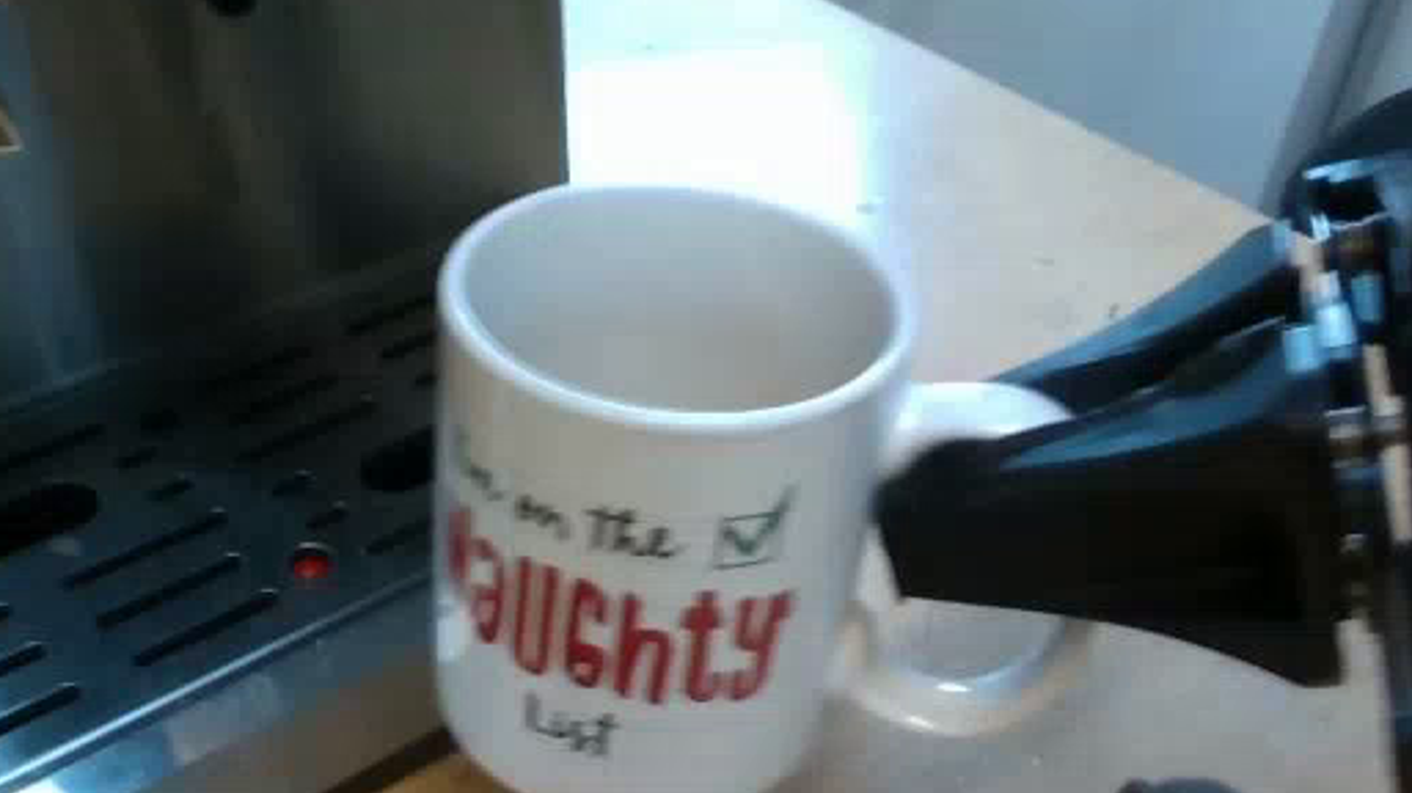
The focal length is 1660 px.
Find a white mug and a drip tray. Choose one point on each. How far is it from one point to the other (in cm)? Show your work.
White mug: at (593, 678), depth ≈ 29.3 cm
Drip tray: at (138, 601), depth ≈ 37.6 cm
Difference in the image plane ≈ 10.2 cm
Depth difference = 37.6 - 29.3 = 8.3 cm
Total distance = √(difference in the image plane² + depth difference²) = √(10.2² + 8.3²) = 13.2 cm
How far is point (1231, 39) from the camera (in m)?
1.297
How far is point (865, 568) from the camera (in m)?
0.301
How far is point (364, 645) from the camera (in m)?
0.377
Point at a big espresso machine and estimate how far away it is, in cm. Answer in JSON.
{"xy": [83, 155], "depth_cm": 39.6}
